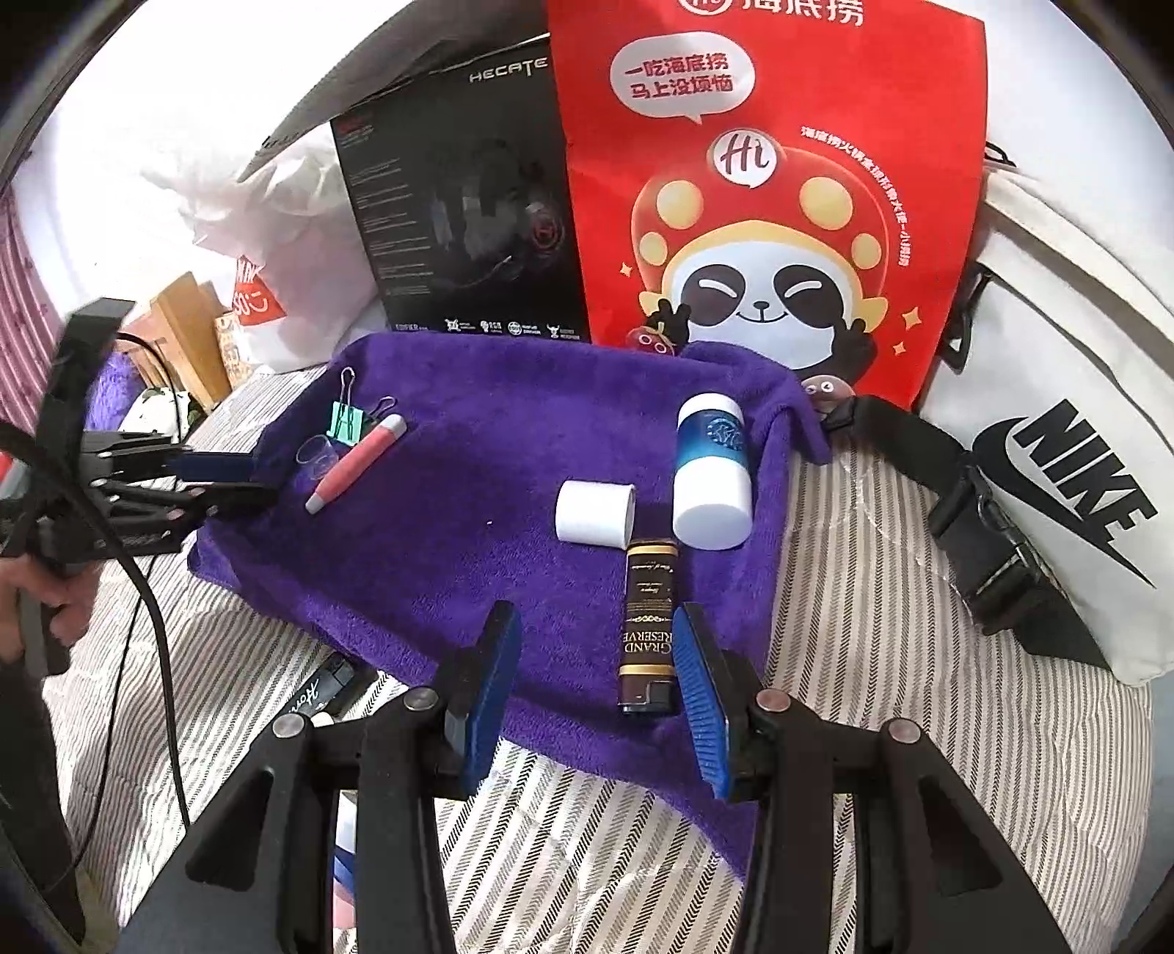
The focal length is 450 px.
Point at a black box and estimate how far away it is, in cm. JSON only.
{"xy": [454, 160], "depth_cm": 23.3}
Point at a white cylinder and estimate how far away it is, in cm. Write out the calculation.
Pixel: (593, 514)
Edges: (555, 509), (633, 518)
Apparent size = √((633 − 555)² + (518 − 509)²) = 79 px
Actual size ≈ 3.4 cm
Depth = focal length × actual size ÷ apparent size = 450 × 3.4 ÷ 79 = 19.4 cm
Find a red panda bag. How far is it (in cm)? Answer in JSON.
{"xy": [776, 166], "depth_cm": 16.7}
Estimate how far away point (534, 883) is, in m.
0.119
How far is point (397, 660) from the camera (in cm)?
14.7
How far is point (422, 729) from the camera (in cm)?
6.8
